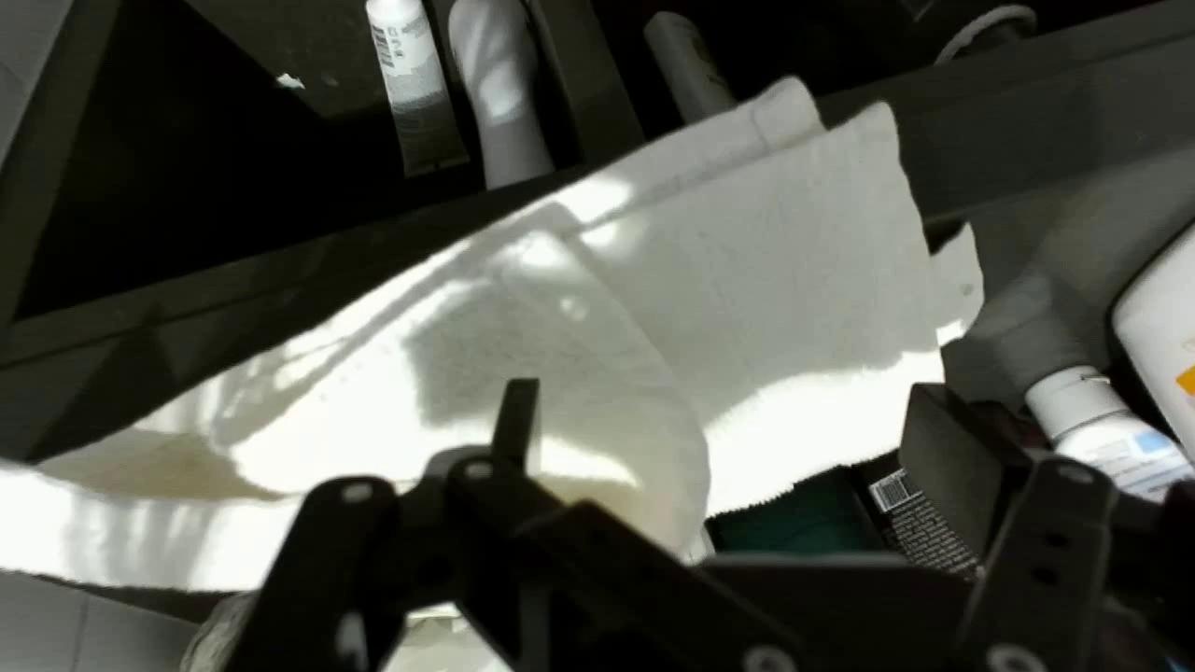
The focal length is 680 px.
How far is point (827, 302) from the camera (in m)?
0.176
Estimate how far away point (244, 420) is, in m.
0.172
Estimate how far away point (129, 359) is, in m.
0.195
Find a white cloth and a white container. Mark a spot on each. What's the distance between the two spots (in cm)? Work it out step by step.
White cloth: pixel (715, 292), depth ≈ 17.3 cm
White container: pixel (404, 35), depth ≈ 38.0 cm
Gap in the image plane ≈ 20.7 cm
Depth gap = 38.0 - 17.3 = 20.7 cm
Total distance = √(gap in the image plane² + depth gap²) = √(20.7² + 20.7²) = 29.3 cm
